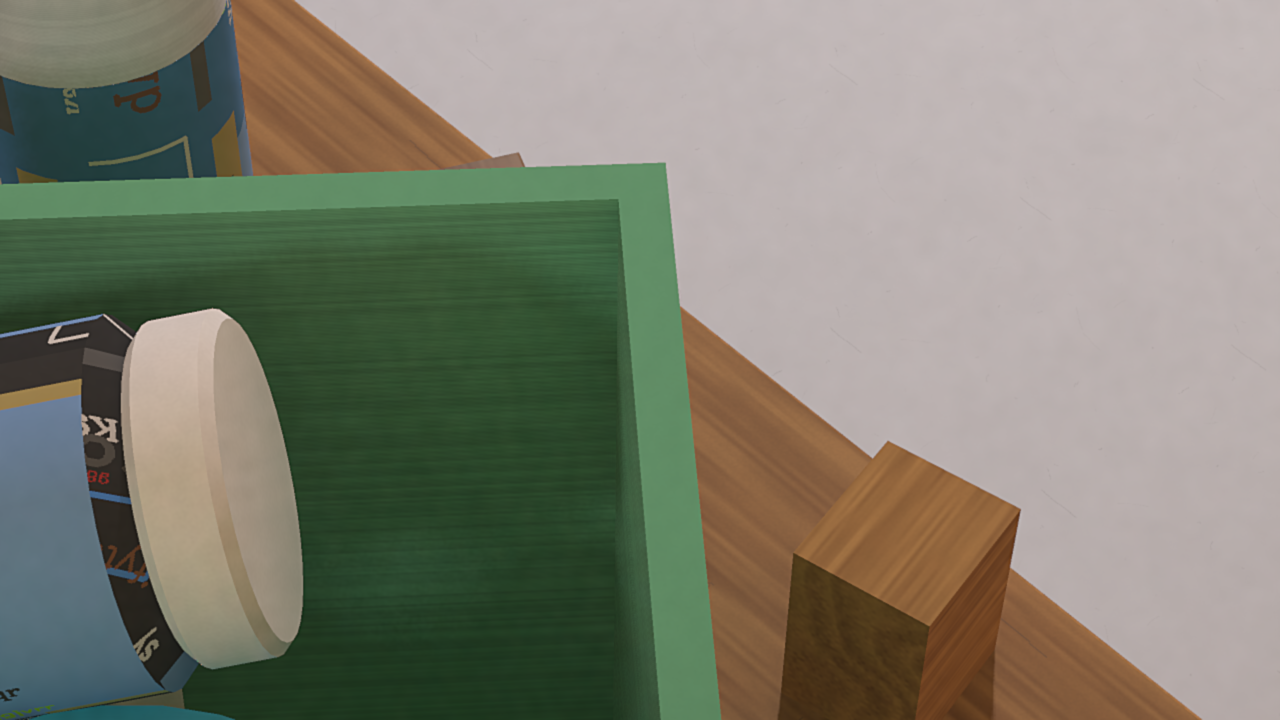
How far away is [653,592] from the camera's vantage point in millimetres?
416

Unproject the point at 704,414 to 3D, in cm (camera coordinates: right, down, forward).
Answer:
(1.6, 1.4, 66.8)

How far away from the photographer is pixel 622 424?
19.39 inches

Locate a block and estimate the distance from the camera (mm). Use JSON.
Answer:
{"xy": [897, 593], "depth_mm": 565}

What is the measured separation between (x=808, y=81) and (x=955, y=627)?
1.451 m

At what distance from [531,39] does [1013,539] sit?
148.1 cm

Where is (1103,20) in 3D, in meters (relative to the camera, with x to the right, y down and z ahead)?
(0.358, -0.262, 2.056)

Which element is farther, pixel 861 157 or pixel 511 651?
pixel 861 157

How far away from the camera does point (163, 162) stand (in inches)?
23.51

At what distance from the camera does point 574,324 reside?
1.636ft

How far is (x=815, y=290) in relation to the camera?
6.086 feet

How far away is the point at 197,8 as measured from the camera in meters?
0.579

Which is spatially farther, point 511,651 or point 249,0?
point 249,0

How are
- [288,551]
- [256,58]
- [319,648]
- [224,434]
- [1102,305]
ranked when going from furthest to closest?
[1102,305], [256,58], [319,648], [288,551], [224,434]

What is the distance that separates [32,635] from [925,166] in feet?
5.139

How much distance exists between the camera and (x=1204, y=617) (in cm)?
166.7

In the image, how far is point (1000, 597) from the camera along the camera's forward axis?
1.974 ft

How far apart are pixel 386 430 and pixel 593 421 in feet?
0.132
